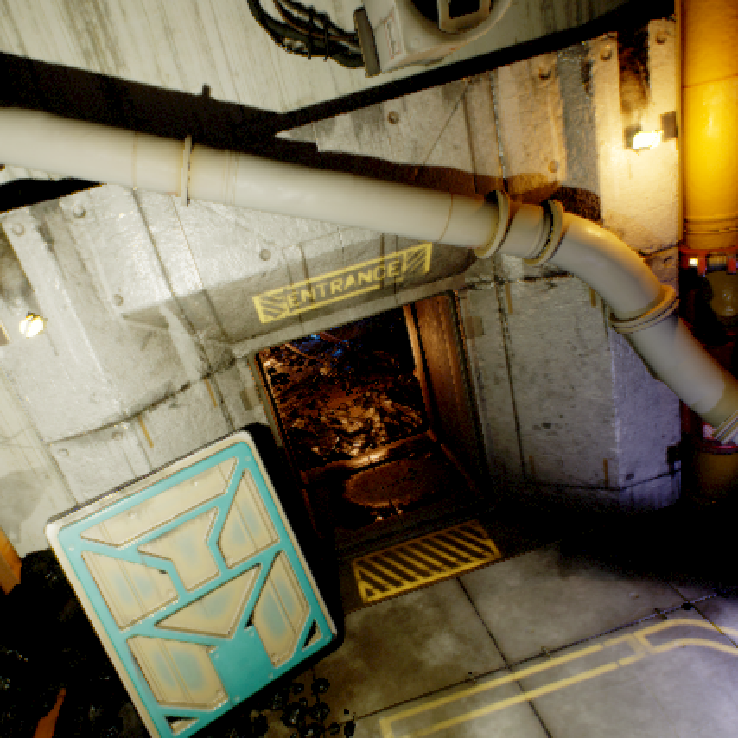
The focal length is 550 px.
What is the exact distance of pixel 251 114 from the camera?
4.00 m

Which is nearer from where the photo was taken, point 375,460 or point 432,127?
point 432,127

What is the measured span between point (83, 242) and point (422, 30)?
101 inches

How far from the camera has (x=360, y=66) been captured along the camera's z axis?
4.06 meters

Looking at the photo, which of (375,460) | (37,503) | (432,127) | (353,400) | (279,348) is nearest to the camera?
(432,127)

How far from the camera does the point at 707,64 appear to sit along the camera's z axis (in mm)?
4122

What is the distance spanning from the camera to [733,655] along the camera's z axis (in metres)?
3.96

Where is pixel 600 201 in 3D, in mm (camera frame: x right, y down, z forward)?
(1702, -1233, 4373)

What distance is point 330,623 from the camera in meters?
4.60

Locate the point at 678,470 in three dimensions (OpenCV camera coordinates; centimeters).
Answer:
(287, 97, 539)

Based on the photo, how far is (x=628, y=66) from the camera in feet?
13.9

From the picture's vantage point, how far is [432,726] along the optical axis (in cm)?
388

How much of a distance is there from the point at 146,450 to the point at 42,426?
0.75 meters

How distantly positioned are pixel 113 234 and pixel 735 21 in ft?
14.2

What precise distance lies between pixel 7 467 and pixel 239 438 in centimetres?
197

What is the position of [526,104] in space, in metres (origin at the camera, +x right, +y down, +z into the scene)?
(1.09, -1.86, 4.16)

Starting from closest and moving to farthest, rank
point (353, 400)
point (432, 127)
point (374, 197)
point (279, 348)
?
point (374, 197), point (432, 127), point (353, 400), point (279, 348)

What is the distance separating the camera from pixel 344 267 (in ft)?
14.3

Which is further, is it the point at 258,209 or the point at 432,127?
the point at 432,127

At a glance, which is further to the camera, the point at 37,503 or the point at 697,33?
the point at 37,503

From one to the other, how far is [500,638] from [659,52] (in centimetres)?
447

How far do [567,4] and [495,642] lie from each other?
4860 mm

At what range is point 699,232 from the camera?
457 cm
